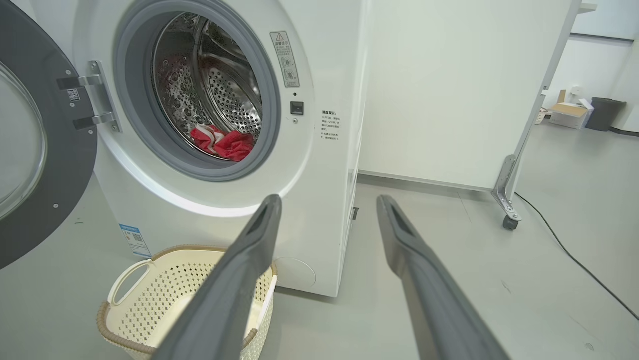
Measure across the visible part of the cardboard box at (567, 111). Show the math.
True span ≈ 31.8 cm
Edge pixels: (554, 105), (587, 120)
Span in the image = sqrt((587 - 554)^2 + (120 - 105)^2) = 36 px
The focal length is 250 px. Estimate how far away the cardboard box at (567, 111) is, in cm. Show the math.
Distance = focal length * true span / span in the image = 250 * 31.8 / 36 = 220.8 cm
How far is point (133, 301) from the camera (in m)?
0.438
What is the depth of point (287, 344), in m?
0.485
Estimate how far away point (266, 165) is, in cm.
44.3
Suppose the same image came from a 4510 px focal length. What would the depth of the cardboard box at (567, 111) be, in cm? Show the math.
Distance = focal length * true span / span in the image = 4510 * 31.8 / 36 = 3983.8 cm
